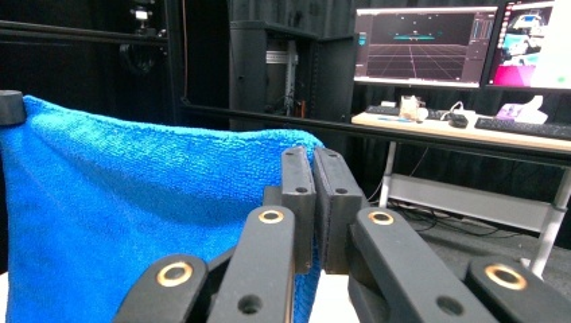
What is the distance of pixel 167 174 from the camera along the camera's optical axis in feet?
0.517

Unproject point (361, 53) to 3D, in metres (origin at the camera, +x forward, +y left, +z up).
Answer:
(1.485, -0.389, 0.550)

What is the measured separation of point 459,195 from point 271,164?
1.648 metres

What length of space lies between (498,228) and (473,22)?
126.0 cm

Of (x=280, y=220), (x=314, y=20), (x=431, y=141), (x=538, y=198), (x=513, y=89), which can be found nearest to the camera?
(x=280, y=220)

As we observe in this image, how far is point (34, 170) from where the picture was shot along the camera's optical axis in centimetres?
21.3

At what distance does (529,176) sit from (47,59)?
2.378 m

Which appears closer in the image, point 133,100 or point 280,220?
point 280,220

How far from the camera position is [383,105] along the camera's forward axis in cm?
152.2

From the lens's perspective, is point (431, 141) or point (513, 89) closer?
point (431, 141)

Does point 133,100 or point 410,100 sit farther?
point 133,100

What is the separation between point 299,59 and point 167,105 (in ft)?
3.171

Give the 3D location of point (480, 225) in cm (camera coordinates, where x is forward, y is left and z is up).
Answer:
(185.1, -124.3, -41.0)

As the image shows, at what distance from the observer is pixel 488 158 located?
5.578 feet

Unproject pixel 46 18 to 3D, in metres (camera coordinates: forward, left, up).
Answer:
(1.118, 0.917, 0.551)

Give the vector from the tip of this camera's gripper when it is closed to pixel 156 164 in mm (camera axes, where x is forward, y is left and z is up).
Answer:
(49, 79, 5)

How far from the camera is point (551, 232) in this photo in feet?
4.276

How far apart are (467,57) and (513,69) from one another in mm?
187

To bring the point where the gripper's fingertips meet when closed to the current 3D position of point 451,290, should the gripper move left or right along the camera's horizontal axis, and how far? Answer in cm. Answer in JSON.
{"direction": "right", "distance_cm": 1.9}

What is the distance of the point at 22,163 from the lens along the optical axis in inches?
8.56

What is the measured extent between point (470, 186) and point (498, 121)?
0.750 m

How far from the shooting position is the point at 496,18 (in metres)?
1.262

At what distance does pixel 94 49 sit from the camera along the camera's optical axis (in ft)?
4.103

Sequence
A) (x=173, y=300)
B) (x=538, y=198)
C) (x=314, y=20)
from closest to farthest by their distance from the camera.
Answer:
(x=173, y=300)
(x=538, y=198)
(x=314, y=20)

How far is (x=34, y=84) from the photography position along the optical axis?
1.072 m

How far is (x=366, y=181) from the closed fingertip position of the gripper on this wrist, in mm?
2025

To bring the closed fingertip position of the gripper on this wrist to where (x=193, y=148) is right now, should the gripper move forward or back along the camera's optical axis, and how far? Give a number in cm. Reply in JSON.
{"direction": "forward", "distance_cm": 4.0}
